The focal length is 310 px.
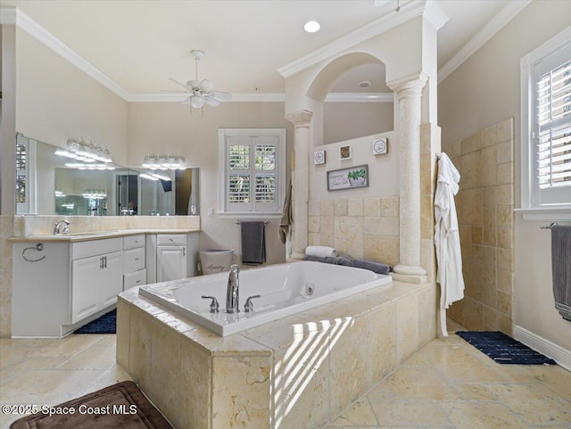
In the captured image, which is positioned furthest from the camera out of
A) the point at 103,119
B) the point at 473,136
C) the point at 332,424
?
the point at 103,119

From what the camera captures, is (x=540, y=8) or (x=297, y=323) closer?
(x=297, y=323)

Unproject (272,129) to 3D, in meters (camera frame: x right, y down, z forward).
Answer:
(-0.18, -1.20, 4.40)

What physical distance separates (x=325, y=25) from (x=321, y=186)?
151cm

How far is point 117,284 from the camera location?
10.9 feet

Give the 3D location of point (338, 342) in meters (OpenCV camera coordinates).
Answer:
(0.27, 0.65, 1.58)

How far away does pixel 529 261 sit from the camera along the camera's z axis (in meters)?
2.38

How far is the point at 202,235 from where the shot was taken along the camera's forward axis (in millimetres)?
4500

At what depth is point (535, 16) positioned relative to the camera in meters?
2.29

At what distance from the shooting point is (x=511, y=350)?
2299mm

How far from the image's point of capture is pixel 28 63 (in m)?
2.79

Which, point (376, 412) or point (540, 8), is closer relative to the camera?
point (376, 412)

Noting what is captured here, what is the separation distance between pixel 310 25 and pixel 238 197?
93.8 inches

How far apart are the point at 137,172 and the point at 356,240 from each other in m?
3.28

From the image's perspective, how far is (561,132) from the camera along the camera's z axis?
212cm

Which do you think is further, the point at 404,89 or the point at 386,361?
the point at 404,89

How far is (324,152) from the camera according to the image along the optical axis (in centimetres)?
332

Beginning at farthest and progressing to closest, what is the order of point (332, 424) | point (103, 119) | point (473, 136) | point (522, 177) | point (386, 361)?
point (103, 119) > point (473, 136) > point (522, 177) > point (386, 361) > point (332, 424)

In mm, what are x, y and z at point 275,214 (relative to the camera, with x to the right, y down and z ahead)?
(-145, 0, 4383)

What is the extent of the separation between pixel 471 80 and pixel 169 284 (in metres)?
3.34

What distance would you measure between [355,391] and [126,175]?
4.04m

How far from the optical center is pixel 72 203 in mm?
3367

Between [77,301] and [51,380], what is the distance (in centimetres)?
87
